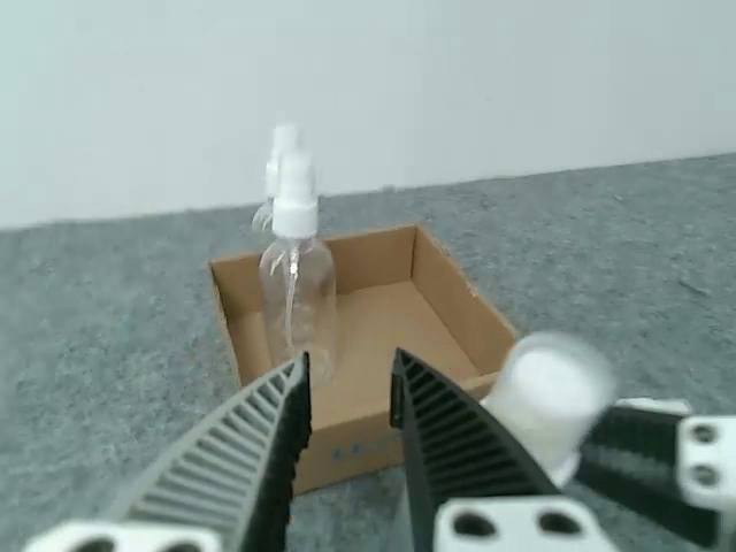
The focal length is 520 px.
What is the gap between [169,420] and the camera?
0.329 meters

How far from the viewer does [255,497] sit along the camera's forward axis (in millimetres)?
83

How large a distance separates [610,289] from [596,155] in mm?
257

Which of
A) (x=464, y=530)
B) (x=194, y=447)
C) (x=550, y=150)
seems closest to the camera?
(x=464, y=530)

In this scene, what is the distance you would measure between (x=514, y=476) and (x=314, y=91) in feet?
1.637

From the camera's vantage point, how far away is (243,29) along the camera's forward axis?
0.467m

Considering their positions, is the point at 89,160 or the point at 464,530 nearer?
the point at 464,530

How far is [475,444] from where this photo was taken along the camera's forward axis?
88 mm

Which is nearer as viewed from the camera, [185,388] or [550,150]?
[185,388]

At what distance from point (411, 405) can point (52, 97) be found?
0.494 metres

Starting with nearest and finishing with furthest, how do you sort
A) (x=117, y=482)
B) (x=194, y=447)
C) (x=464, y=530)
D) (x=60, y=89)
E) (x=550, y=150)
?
1. (x=464, y=530)
2. (x=194, y=447)
3. (x=117, y=482)
4. (x=60, y=89)
5. (x=550, y=150)

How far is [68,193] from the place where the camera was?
20.50 inches

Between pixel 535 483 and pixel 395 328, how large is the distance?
0.326 metres

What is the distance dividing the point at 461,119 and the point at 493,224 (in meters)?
0.131

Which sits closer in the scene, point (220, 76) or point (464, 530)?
point (464, 530)

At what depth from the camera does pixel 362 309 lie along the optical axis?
1.381 ft

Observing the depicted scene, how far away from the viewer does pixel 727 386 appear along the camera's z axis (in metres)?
0.387

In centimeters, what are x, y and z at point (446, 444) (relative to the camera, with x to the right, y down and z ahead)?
(1.4, 2.9, 9.0)

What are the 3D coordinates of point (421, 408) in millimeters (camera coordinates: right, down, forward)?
(11, 25, 103)

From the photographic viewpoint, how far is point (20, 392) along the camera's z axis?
34.8 cm

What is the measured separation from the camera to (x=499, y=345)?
0.343 meters

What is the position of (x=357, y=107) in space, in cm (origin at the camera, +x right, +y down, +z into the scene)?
(-1.0, -18.0, 54.3)

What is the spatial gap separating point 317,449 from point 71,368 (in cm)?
20.8
